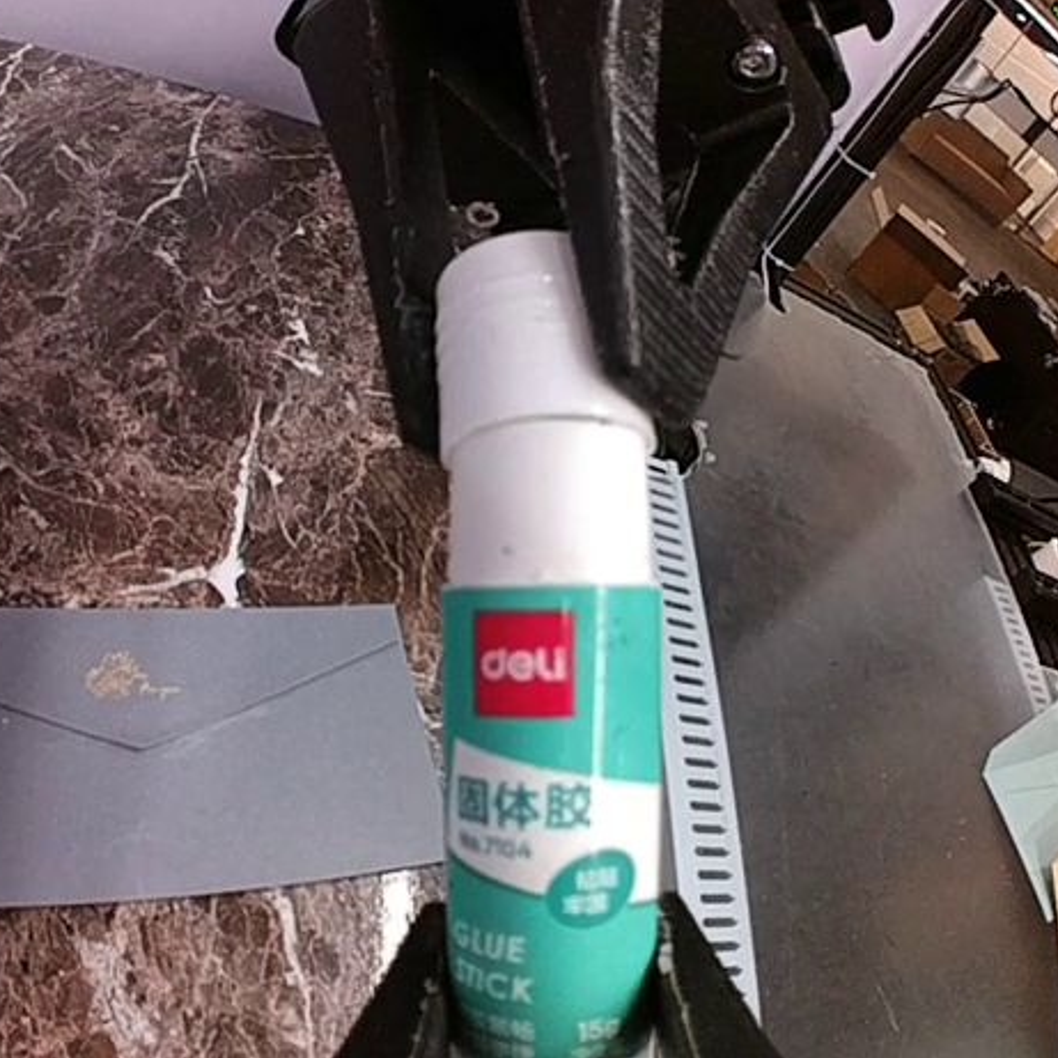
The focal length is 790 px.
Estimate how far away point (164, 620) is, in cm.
27.4
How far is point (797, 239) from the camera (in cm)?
70.8
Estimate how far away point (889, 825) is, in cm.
37.7
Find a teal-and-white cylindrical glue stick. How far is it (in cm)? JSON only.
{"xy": [549, 668], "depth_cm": 7.3}
